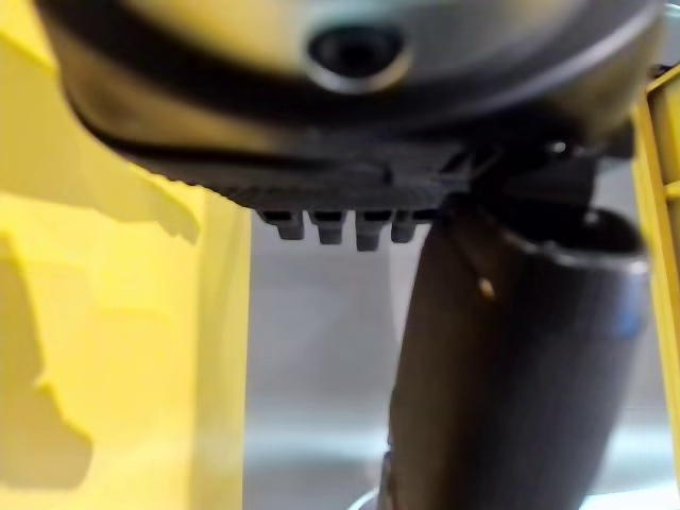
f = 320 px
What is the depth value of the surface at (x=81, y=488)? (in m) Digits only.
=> 0.124
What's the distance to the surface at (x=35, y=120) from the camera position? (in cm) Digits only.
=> 11.4
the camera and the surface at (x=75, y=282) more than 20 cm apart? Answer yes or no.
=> No
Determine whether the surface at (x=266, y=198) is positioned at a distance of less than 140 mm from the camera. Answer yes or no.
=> Yes
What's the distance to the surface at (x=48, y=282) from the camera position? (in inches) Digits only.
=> 4.6
